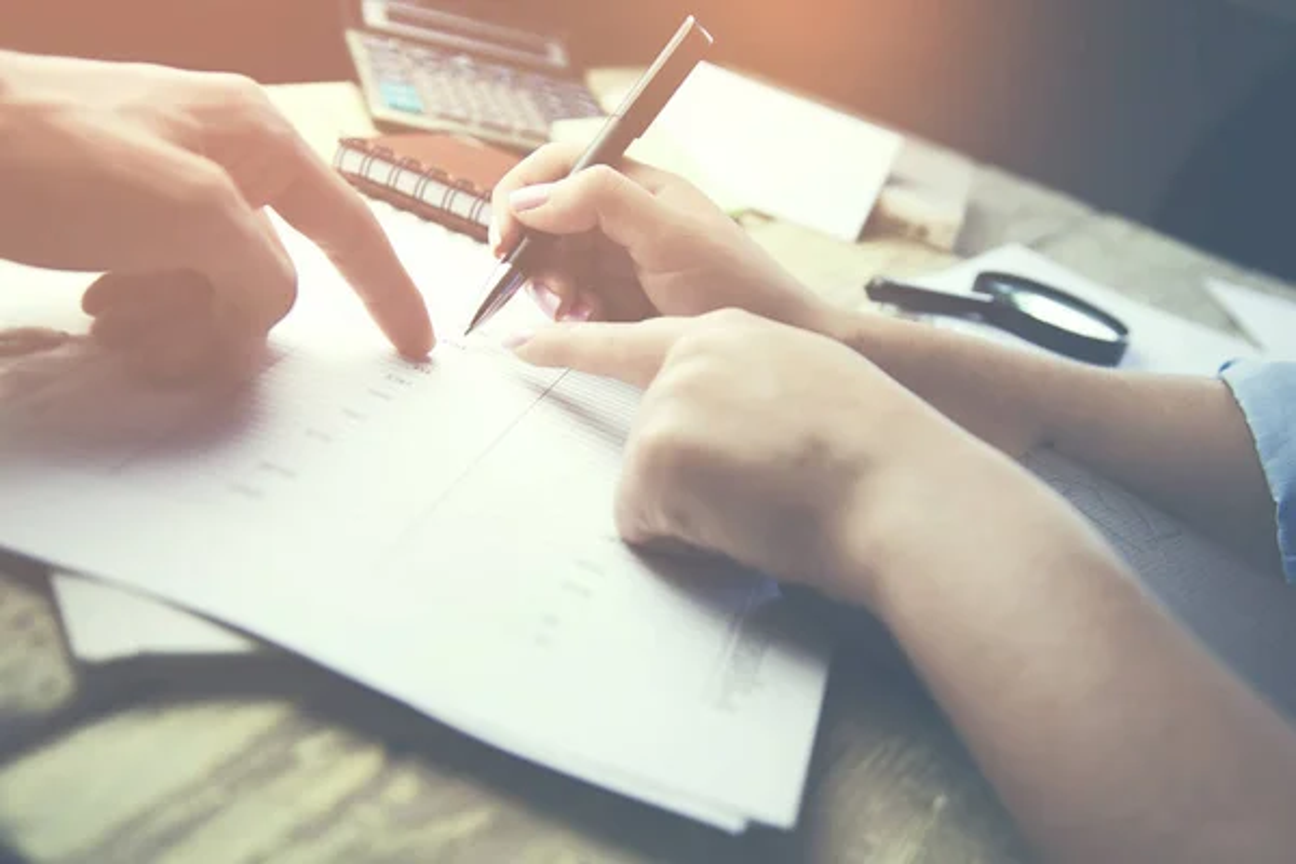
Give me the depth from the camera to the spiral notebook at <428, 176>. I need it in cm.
83 cm
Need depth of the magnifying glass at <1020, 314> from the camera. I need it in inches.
35 in
